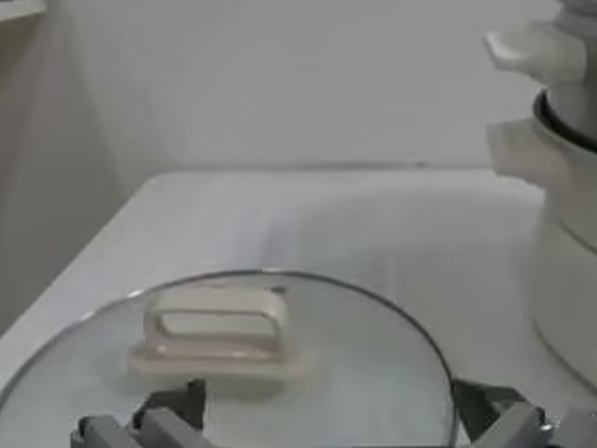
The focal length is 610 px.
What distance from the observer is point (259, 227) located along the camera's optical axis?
23.34 inches

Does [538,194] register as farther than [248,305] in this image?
Yes

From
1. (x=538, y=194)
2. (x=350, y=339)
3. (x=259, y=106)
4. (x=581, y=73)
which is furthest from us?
(x=259, y=106)

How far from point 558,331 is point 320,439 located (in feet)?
0.520

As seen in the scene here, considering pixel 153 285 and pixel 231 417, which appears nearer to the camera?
pixel 231 417

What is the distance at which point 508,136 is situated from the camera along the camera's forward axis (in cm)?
38.4

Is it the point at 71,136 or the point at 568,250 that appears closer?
the point at 568,250

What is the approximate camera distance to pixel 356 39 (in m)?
0.660

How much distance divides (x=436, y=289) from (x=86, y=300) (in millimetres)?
278

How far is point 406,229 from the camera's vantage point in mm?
574

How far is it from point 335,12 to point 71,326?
1.361 feet

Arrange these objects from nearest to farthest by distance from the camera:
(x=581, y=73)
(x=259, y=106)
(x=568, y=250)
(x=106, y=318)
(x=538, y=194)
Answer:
(x=581, y=73) → (x=568, y=250) → (x=106, y=318) → (x=538, y=194) → (x=259, y=106)

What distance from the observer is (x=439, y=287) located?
0.478 m

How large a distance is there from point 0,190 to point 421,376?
0.616 metres

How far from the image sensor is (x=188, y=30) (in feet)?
2.213

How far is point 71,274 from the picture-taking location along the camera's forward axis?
530mm

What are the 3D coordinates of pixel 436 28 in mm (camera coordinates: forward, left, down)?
(647, -144, -204)

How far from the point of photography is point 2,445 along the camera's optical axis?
1.122 ft

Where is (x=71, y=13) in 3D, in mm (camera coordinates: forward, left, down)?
(679, 250, -231)

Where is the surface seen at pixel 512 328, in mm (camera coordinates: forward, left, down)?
(424, -149, 73)

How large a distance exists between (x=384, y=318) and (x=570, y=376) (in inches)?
4.92

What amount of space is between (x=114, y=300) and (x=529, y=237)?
0.360 m

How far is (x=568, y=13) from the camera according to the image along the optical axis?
324mm
